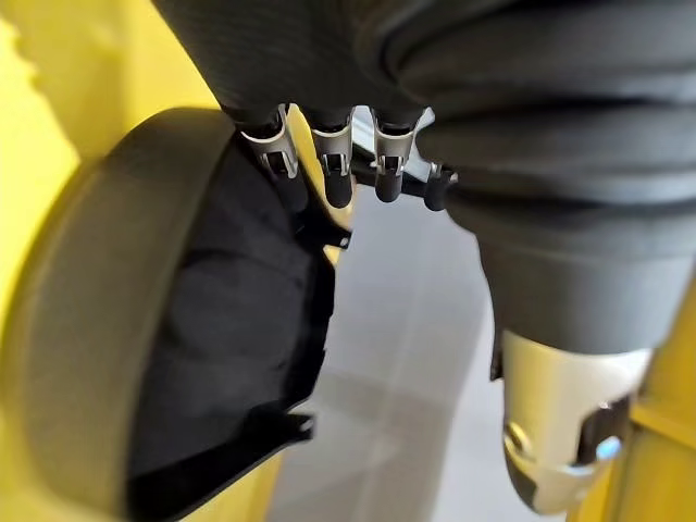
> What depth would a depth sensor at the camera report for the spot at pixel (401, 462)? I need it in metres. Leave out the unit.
0.630
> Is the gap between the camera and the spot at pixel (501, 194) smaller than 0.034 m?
No
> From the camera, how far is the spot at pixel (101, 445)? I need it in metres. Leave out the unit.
0.094
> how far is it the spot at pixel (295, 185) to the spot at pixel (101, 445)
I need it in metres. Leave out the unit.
0.114
